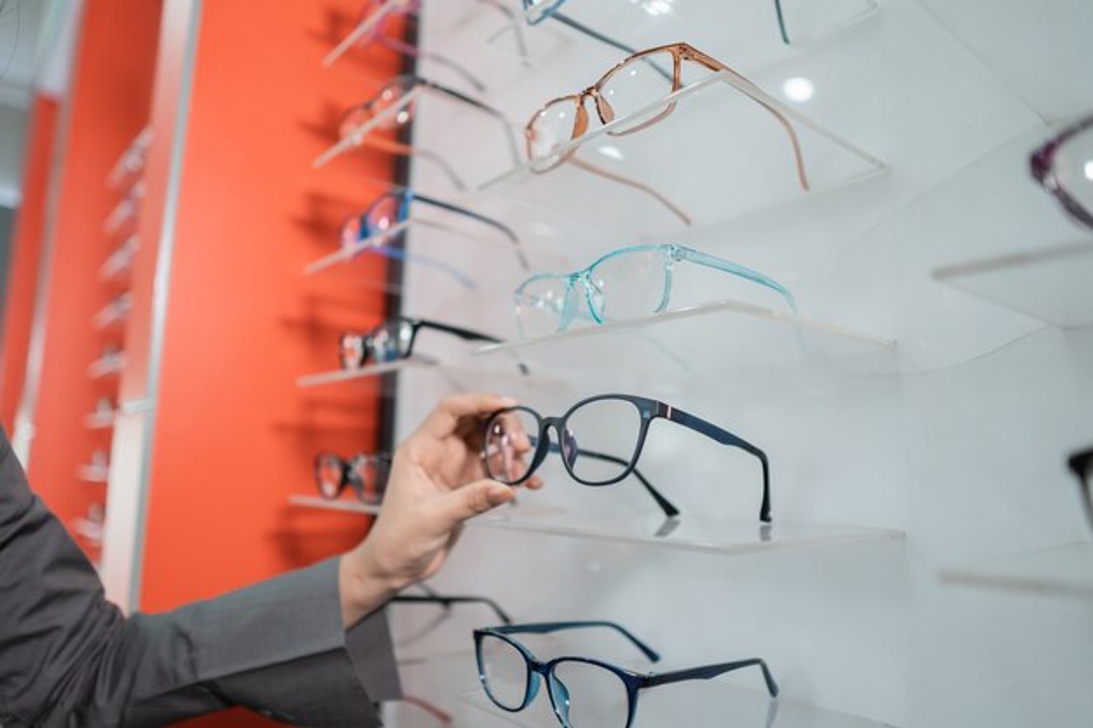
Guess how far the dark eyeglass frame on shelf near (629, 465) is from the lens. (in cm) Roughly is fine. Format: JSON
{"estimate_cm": 48}

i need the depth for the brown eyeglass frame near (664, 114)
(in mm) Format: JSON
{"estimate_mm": 495}

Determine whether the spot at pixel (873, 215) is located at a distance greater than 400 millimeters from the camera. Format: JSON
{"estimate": true}

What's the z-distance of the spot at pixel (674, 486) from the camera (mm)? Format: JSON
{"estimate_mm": 566}

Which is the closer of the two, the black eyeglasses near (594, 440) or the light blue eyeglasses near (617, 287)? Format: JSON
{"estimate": "light blue eyeglasses"}

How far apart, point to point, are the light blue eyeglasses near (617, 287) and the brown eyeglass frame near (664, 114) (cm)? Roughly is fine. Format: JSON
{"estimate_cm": 9}

